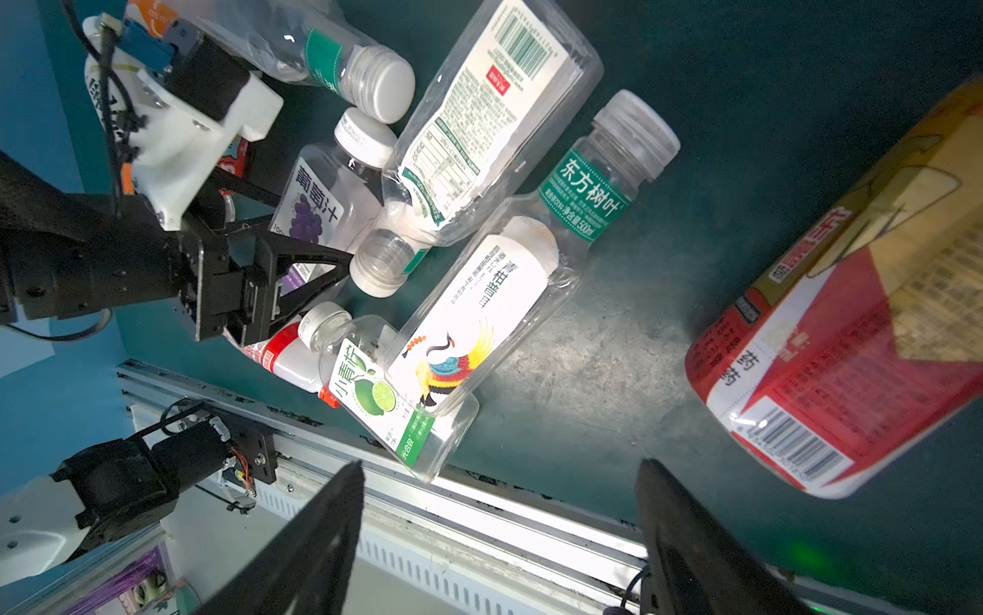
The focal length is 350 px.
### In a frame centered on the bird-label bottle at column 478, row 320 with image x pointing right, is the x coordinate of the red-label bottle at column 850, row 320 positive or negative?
Positive.

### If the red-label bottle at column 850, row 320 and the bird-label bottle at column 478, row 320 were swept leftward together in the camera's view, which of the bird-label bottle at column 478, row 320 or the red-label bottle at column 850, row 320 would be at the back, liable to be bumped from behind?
The red-label bottle.

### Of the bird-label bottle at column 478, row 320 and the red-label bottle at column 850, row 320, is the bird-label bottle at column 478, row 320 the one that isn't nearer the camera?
Yes.

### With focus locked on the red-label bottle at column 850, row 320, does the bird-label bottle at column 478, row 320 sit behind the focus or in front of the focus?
Behind the focus.

